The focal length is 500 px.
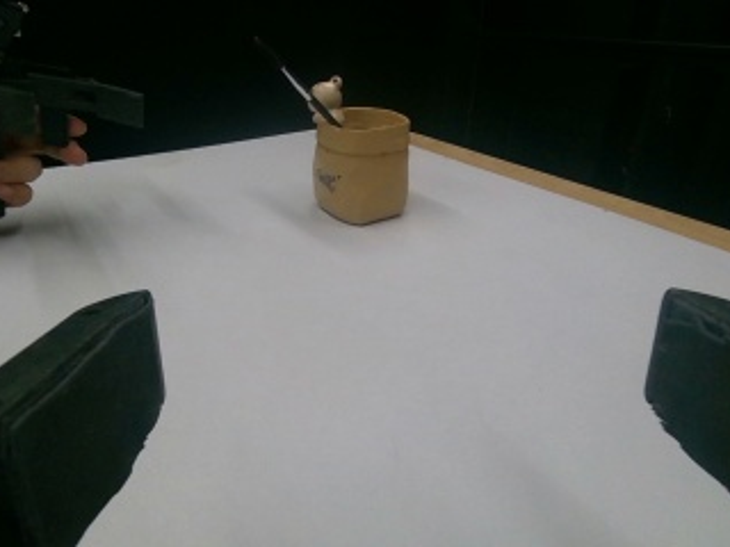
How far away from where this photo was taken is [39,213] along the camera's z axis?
410mm

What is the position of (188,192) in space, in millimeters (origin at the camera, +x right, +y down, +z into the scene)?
(-165, -76, 459)

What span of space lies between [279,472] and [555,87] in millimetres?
1500

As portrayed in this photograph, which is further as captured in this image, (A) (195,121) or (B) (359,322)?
(A) (195,121)

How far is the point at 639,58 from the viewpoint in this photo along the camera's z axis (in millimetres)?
1101

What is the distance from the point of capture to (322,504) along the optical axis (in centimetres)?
17.9

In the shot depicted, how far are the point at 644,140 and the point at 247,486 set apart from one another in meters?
1.55

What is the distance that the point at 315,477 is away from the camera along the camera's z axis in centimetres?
18.9

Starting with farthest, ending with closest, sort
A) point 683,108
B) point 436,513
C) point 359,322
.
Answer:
point 683,108
point 359,322
point 436,513

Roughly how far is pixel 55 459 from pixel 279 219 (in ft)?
1.17

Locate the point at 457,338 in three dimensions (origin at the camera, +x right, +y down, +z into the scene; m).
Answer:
(0.050, 0.035, 0.270)

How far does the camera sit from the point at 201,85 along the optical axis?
1.00 metres

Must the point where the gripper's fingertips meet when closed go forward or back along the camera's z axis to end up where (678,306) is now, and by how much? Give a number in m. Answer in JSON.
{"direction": "back", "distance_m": 0.032}

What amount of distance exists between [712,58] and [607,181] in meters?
0.55

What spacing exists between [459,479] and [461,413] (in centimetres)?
3.5

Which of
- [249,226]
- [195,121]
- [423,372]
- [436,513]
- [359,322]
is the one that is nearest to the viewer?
[436,513]

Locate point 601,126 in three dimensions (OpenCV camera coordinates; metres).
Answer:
(0.681, -0.425, 1.435)

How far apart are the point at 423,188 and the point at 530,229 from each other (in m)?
0.12

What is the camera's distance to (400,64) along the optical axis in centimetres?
130.9

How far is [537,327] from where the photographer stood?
280 millimetres

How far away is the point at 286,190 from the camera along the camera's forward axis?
469 mm

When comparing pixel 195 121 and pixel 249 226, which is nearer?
pixel 249 226

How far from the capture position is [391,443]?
0.20 m

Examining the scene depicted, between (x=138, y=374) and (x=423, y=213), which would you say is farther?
(x=423, y=213)

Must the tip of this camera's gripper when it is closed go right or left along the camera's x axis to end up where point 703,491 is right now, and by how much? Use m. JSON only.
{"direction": "right", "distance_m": 0.121}

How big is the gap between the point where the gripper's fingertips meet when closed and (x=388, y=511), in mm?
102

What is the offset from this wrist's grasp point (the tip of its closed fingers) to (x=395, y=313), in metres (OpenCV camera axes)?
(0.011, 0.017, 0.177)
